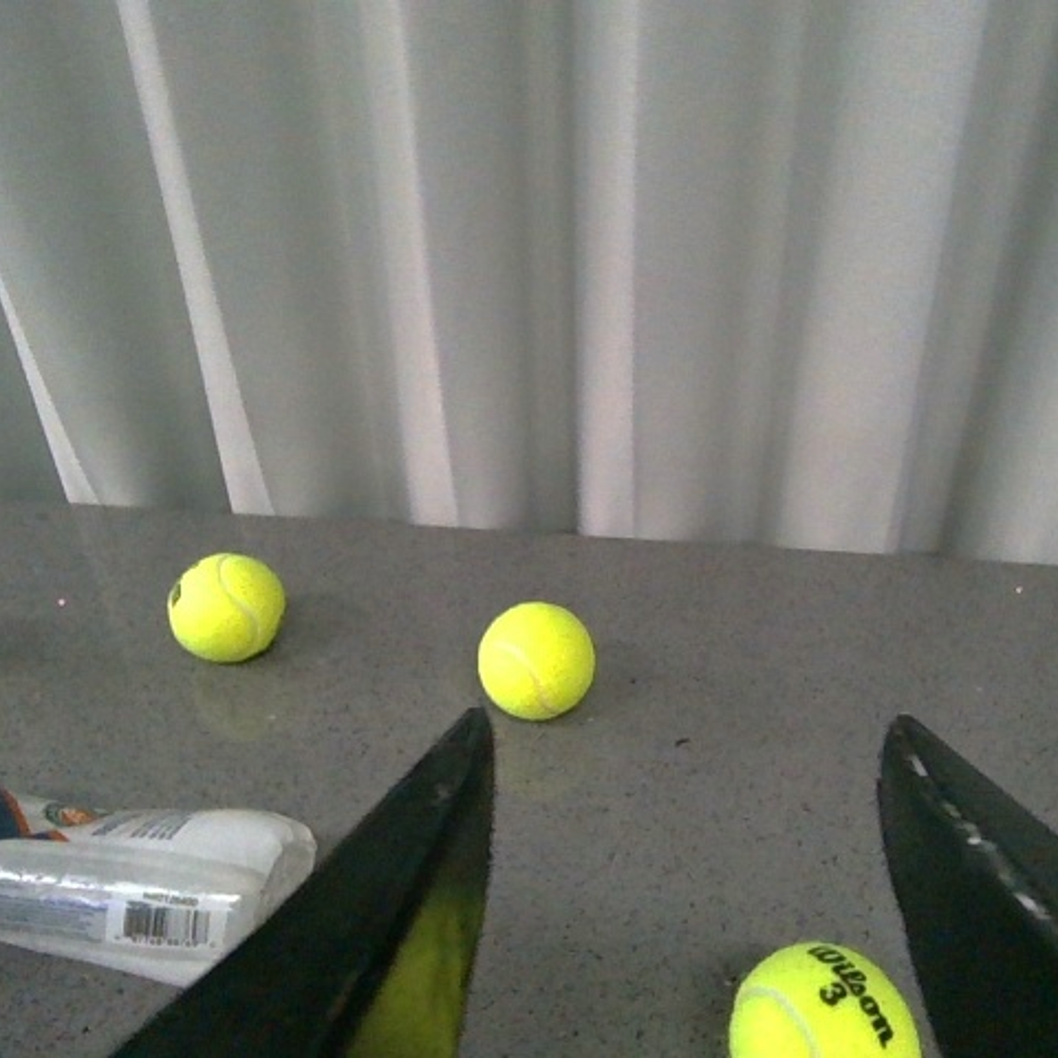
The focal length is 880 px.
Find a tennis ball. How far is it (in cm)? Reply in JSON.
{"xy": [812, 1001], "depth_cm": 31.1}
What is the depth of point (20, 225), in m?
0.618
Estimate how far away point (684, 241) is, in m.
0.603
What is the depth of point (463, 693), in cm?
54.7
